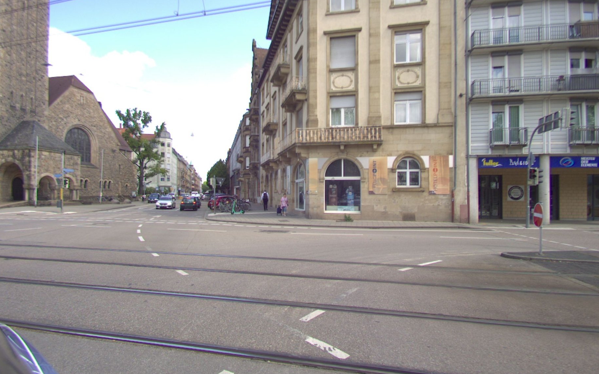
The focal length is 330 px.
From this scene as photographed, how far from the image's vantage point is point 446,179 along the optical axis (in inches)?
760

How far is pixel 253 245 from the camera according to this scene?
36.4ft

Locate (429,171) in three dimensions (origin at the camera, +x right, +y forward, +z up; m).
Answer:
(7.63, 19.51, 0.91)

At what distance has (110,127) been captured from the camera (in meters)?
71.3

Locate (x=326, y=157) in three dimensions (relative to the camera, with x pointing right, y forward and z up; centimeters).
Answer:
(168, 2057, 177)

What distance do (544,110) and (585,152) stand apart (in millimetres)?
3021

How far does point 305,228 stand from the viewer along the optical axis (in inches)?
735

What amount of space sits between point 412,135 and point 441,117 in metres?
1.84

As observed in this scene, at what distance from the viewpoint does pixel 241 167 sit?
66171mm

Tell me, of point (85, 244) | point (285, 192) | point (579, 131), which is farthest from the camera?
point (285, 192)

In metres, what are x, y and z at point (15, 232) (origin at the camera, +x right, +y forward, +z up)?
(-13.35, 15.03, -2.08)

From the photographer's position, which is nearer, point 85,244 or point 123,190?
point 85,244

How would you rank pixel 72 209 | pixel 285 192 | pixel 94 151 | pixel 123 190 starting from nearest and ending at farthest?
pixel 285 192 < pixel 72 209 < pixel 94 151 < pixel 123 190

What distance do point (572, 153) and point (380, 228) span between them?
11.3 m

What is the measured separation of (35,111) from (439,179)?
5102cm

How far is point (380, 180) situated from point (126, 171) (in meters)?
59.9

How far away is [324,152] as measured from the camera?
20.6 meters

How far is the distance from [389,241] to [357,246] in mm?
2056

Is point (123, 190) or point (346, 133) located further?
point (123, 190)

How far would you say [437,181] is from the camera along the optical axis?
19.4 meters

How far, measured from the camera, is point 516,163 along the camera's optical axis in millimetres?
19261

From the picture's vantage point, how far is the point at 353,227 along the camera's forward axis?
18955 mm

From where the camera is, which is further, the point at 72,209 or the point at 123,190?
the point at 123,190
